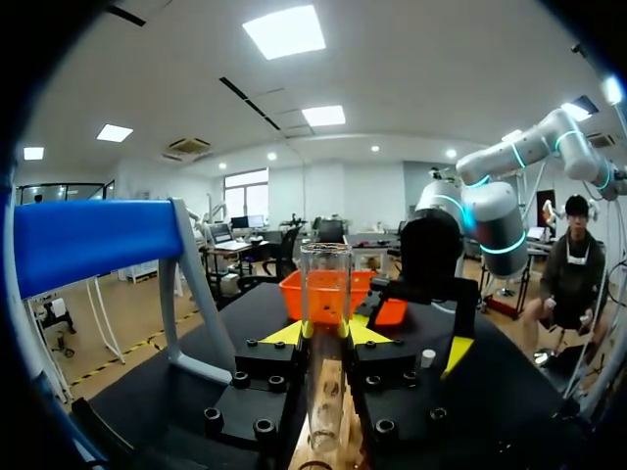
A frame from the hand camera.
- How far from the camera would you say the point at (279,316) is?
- 0.48 metres.
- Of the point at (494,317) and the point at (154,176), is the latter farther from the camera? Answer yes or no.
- Yes.
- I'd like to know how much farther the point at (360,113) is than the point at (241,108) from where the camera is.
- 0.42 metres.
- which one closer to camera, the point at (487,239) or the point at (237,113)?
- The point at (487,239).
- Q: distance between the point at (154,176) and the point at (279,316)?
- 5.00 metres.
